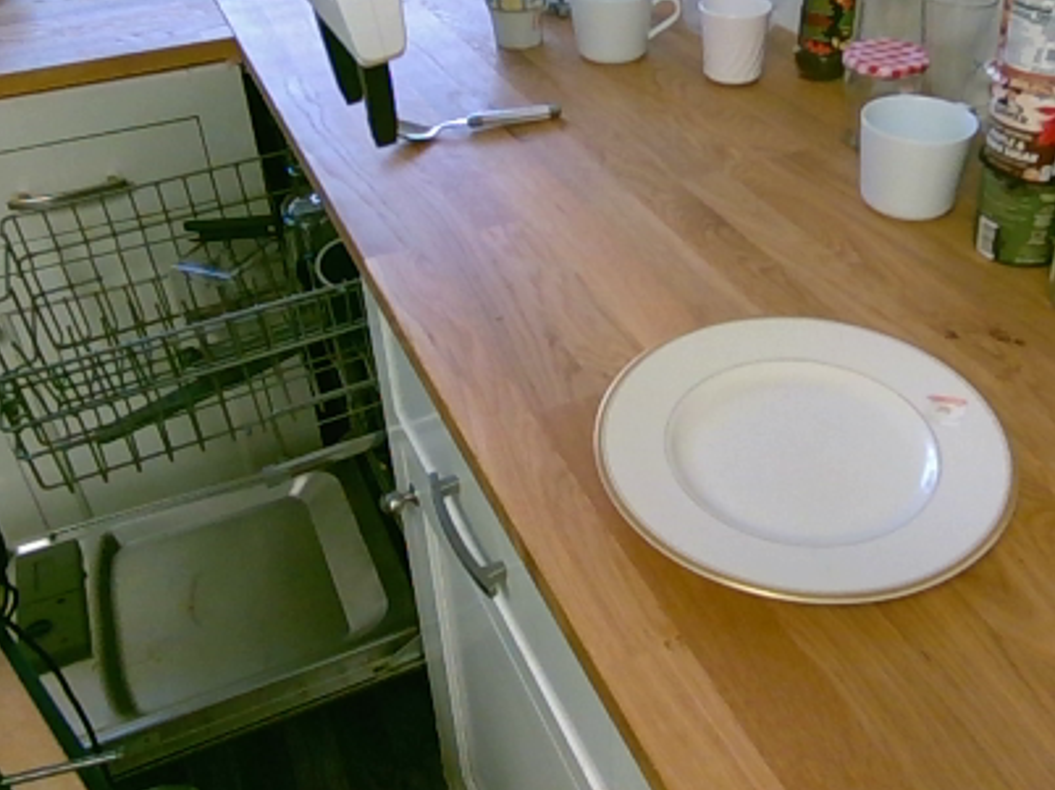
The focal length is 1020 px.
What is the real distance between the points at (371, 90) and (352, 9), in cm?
9.3
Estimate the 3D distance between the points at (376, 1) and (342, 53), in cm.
16.7
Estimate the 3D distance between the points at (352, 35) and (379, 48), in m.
0.021
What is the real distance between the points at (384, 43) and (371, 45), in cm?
1.0
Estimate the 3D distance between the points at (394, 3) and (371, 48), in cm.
3.6
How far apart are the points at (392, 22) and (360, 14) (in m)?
0.023
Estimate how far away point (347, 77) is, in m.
0.880
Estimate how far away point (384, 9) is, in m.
0.719
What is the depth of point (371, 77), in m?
0.783
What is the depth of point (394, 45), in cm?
73.5
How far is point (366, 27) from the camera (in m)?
0.718
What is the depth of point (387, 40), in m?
0.730
